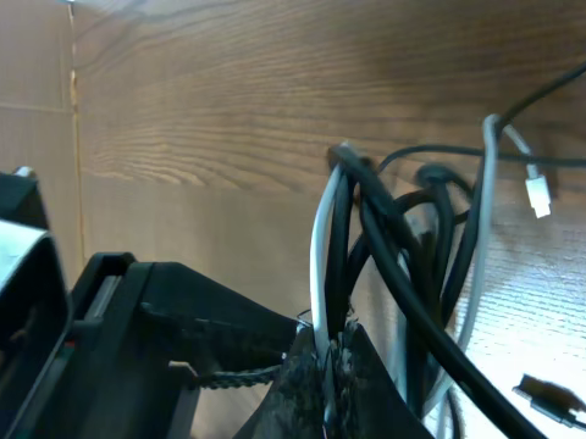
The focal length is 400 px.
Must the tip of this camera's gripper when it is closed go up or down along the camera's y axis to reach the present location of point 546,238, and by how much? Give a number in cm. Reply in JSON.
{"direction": "up", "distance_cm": 2.3}

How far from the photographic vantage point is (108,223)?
772 millimetres

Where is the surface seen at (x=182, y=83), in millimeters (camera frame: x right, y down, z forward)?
(-143, -178, 527)

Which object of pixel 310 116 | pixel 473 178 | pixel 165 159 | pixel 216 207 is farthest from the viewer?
pixel 165 159

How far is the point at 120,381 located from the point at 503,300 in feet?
0.73

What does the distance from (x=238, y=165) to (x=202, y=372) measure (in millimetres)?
308

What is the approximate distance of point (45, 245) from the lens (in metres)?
0.09

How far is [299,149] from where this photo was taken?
37.4 cm

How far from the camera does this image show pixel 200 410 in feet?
1.85

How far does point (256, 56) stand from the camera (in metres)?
0.41

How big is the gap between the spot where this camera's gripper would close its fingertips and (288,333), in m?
0.04

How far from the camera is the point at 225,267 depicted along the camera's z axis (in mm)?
487

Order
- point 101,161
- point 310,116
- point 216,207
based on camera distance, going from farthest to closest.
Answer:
point 101,161
point 216,207
point 310,116

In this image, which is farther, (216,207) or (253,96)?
(216,207)

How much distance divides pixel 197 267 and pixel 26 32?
0.63 m

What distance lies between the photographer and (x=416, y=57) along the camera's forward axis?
0.28m

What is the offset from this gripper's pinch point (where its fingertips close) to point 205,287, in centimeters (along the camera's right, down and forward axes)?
(-3.7, -1.1, 4.6)

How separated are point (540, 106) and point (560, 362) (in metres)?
0.15

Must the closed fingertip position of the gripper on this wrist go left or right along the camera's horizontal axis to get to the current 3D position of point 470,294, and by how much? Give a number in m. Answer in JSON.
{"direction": "right", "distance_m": 0.110}

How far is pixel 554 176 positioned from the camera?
21.8 centimetres

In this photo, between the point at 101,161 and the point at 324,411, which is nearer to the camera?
the point at 324,411

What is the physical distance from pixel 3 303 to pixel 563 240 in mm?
253

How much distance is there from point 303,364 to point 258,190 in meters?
0.36

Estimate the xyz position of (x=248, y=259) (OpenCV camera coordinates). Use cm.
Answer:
(-4.9, 4.4, 44.9)

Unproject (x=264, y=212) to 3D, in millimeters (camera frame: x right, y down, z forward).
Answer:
(-29, -7, 421)

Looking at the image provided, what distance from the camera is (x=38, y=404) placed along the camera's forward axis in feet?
0.37

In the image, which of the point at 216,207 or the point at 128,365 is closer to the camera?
the point at 128,365
